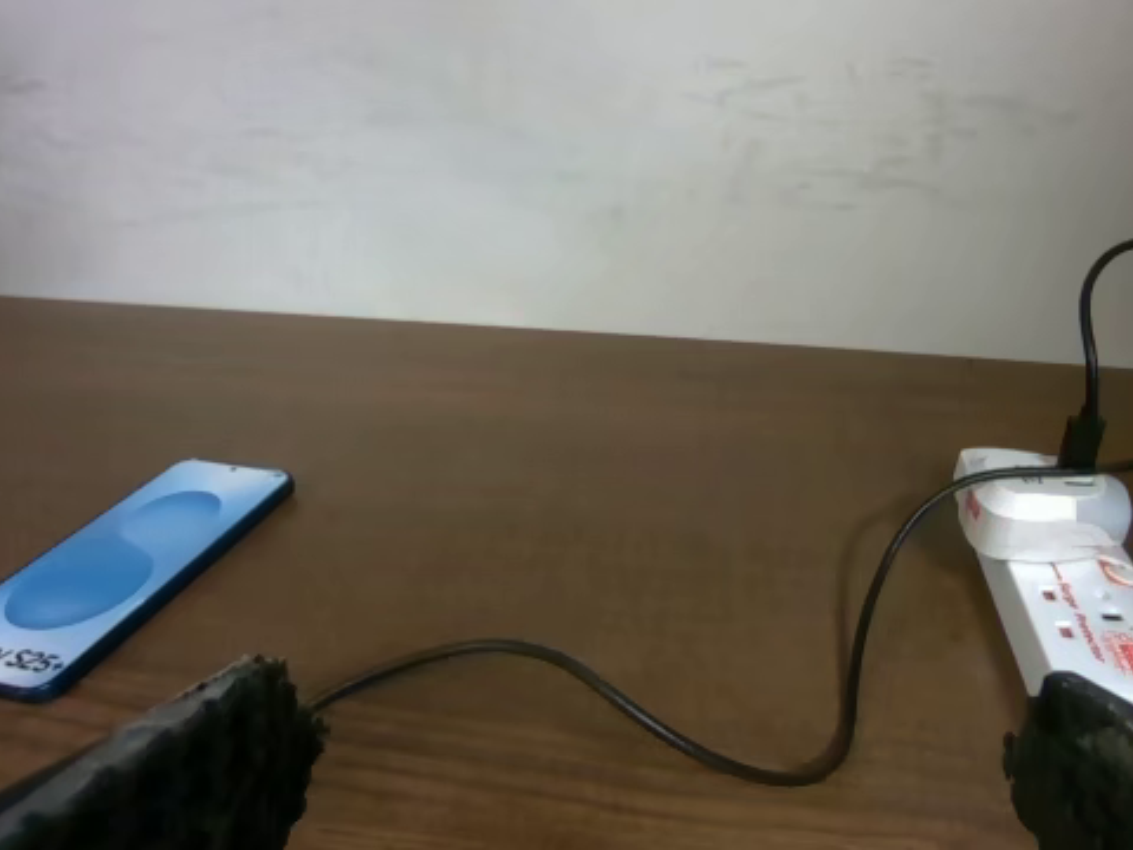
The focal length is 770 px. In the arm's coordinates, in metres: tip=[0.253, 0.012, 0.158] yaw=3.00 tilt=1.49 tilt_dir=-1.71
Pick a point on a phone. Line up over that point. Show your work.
Phone: pixel (27, 638)
Going straight down, the gripper lands: below the picture
Offset right in the picture ≈ -0.261 m
Offset up in the picture ≈ 0.162 m
Picture right, in the arm's axes = (cos(yaw), sin(yaw)) = (cos(3.00), sin(3.00)) = (-0.990, 0.141)
Picture up, in the arm's axes = (-sin(yaw), cos(yaw)) = (-0.141, -0.990)
Move = offset right × picture right + offset up × picture up = -0.261 × (-0.990, 0.141) + 0.162 × (-0.141, -0.990) = (0.236, -0.197) m
Target = tip + move = (0.253, 0.012) + (0.236, -0.197) = (0.489, -0.185) m
Distance to move = √(0.236² + (-0.197)²) = 0.307 m
Lined up already (within 0.02 m)? 0.307 ≥ 0.02, so no
